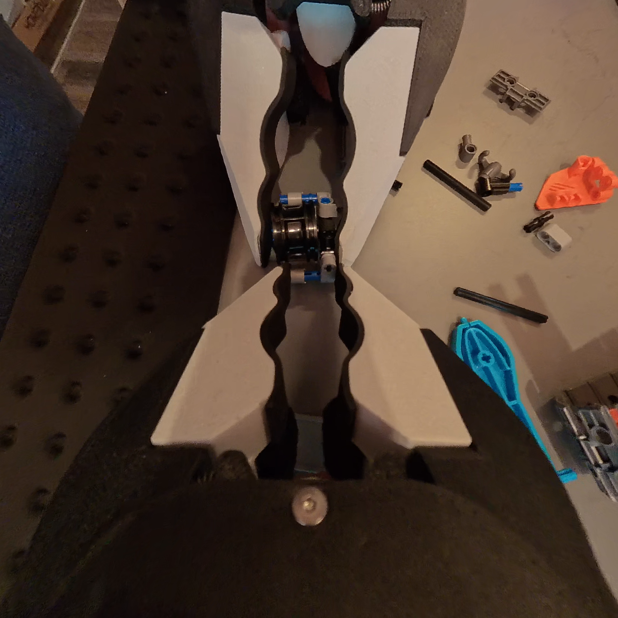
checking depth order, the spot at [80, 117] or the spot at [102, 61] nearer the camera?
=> the spot at [80, 117]
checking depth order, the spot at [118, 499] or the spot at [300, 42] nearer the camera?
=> the spot at [118, 499]
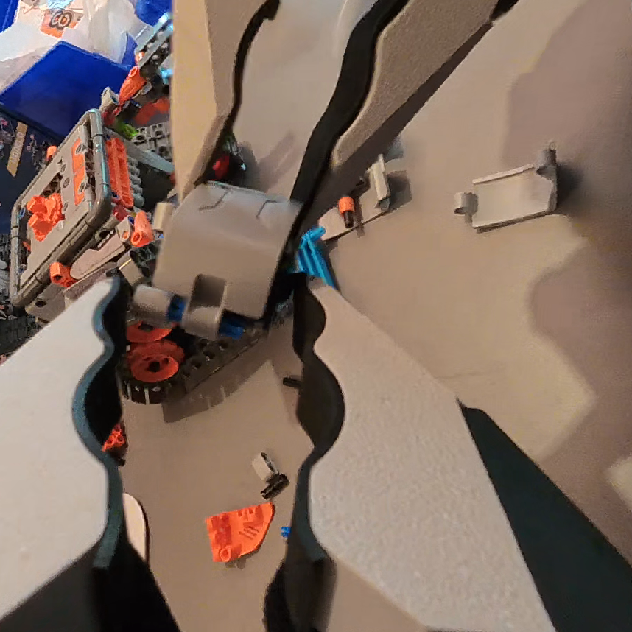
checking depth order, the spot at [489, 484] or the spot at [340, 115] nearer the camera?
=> the spot at [489, 484]
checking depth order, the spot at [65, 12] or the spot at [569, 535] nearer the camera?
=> the spot at [569, 535]
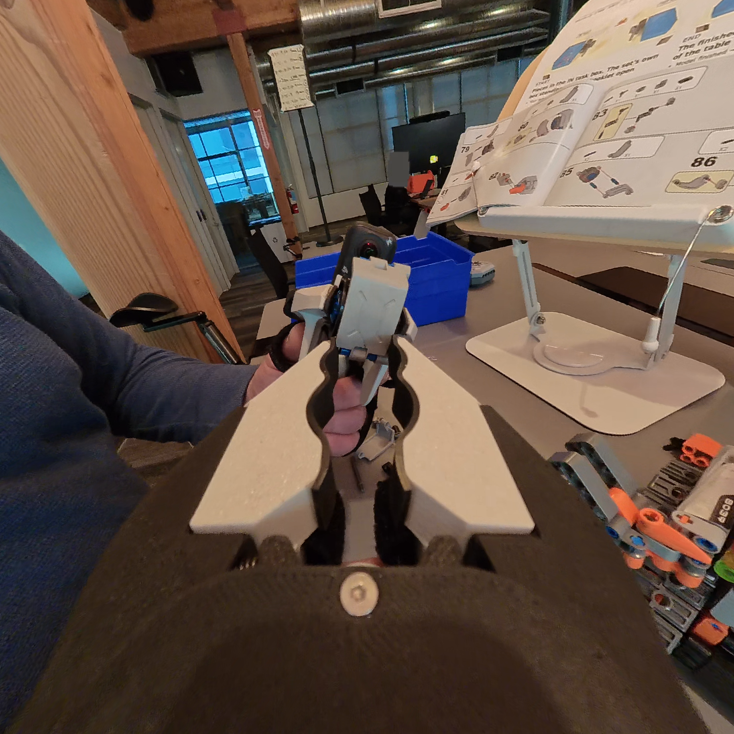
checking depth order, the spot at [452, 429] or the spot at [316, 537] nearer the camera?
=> the spot at [452, 429]
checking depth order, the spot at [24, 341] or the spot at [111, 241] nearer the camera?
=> the spot at [24, 341]
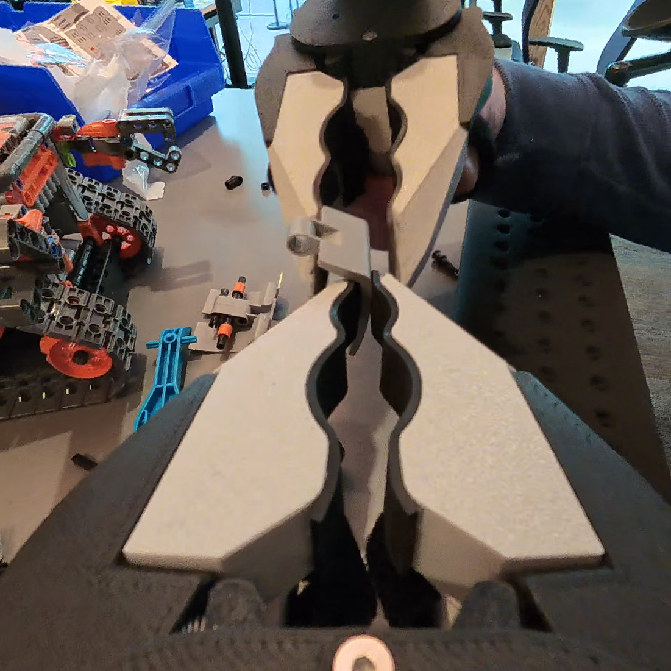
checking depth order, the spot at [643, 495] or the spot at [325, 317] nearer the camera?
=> the spot at [643, 495]
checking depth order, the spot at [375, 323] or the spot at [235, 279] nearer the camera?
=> the spot at [375, 323]
